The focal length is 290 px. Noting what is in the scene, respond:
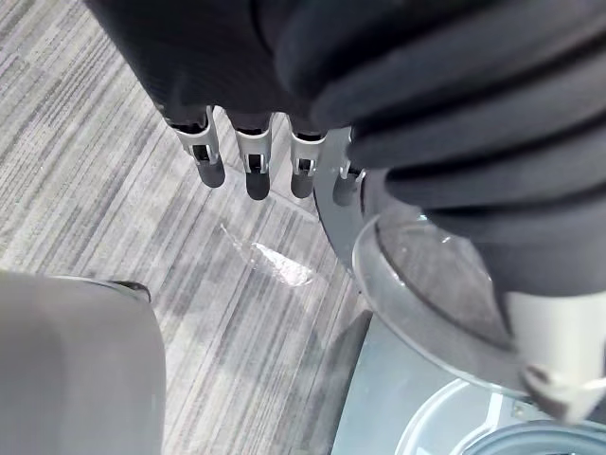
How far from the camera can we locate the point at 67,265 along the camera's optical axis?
48.2cm

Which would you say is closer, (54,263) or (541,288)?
(541,288)

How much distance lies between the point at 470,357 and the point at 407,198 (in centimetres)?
15.1

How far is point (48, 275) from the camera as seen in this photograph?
47.2cm

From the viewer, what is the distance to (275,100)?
0.08m

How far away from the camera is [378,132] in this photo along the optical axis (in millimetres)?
65

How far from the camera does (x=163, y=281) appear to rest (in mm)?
532

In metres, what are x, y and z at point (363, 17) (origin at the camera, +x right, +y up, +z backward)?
(0.008, 0.035, -0.045)

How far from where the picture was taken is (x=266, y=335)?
590 mm

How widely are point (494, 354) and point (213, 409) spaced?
0.53 meters

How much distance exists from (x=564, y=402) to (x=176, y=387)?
0.58 m

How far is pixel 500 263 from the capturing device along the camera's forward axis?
0.07 m

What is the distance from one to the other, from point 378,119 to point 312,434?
69.3cm

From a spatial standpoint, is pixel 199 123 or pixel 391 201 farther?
pixel 391 201

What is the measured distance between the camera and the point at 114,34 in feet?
0.22

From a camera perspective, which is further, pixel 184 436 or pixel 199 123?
pixel 184 436

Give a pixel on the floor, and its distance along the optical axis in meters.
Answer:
[114, 171], 0.524 meters

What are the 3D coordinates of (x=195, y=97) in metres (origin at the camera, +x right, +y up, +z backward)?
(-0.033, 0.040, -0.082)
